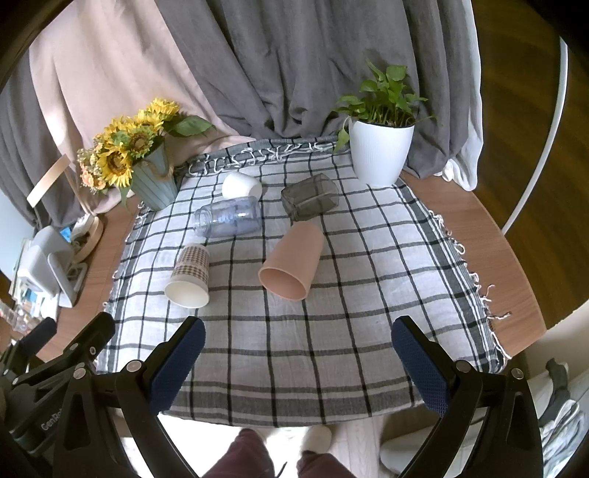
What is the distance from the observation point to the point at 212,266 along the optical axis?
0.387 meters

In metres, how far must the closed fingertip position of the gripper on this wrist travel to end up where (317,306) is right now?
0.200

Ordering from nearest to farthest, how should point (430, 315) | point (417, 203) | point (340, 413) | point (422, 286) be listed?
point (340, 413), point (430, 315), point (422, 286), point (417, 203)

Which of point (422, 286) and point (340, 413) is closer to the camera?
point (340, 413)

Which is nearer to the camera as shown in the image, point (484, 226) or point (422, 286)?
point (422, 286)

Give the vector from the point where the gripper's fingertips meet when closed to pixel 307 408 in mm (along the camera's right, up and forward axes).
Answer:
(11, -159, 107)

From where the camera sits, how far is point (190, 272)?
31.1cm

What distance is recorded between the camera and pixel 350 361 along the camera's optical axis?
26.8 centimetres

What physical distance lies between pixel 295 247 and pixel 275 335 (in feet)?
0.415

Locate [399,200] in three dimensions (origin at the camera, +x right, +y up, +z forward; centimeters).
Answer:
(21.3, 10.9, 43.4)

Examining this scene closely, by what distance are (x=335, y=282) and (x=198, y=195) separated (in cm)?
40.6

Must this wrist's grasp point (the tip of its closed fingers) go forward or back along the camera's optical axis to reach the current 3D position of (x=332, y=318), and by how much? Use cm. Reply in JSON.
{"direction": "forward", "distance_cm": 17.9}

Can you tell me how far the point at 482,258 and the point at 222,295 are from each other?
0.487m

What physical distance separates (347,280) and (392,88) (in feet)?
1.097

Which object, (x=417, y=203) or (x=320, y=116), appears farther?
(x=320, y=116)

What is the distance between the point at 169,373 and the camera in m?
0.069

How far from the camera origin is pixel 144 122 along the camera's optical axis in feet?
1.149

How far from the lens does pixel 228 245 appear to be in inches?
16.21

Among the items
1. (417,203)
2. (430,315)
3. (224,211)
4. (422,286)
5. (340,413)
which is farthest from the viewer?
(417,203)

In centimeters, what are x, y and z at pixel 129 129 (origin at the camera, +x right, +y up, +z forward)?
(-35.1, 25.7, 32.2)

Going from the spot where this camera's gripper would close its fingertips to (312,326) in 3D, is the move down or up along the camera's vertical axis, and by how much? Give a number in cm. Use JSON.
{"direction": "down", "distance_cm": 6.7}

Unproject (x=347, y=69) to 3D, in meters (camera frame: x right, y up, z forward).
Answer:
(0.122, 0.448, 0.409)

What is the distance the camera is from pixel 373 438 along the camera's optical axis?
703 millimetres

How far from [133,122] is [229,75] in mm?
239

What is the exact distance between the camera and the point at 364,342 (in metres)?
0.282

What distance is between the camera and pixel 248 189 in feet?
1.404

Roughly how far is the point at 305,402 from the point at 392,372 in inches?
4.70
